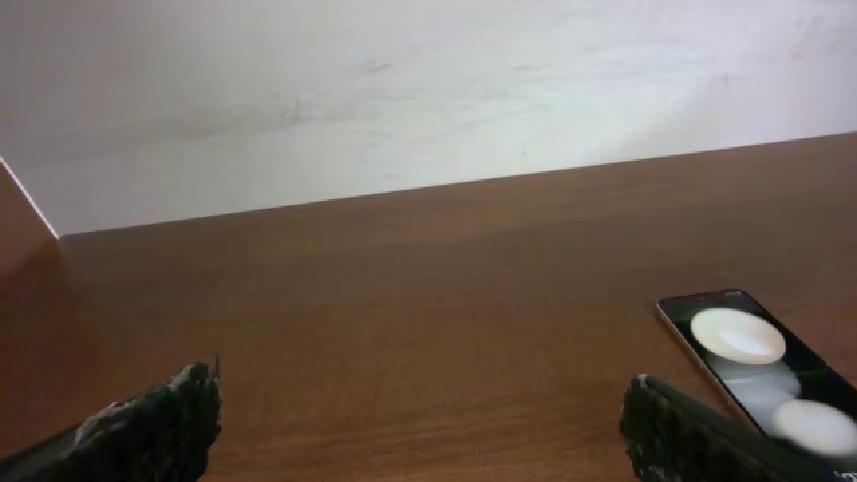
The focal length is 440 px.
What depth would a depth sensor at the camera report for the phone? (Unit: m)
0.269 m
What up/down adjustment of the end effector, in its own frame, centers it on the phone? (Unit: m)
0.133 m down
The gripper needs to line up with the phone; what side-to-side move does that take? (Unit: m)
0.228 m to the right
